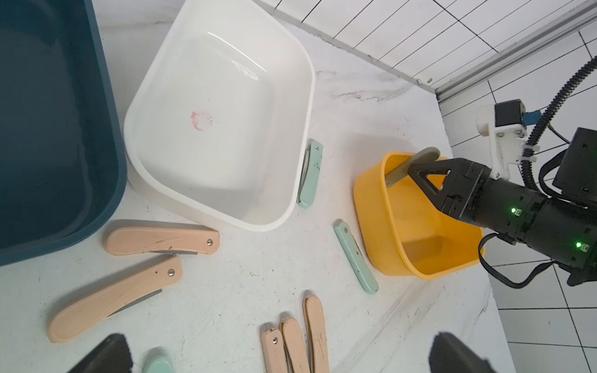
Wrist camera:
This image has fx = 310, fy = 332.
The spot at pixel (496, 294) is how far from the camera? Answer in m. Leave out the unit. 0.723
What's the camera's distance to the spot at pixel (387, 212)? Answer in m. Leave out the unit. 0.397
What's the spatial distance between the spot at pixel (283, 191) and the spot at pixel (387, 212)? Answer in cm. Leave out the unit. 15.0
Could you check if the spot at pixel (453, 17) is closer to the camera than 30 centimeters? no
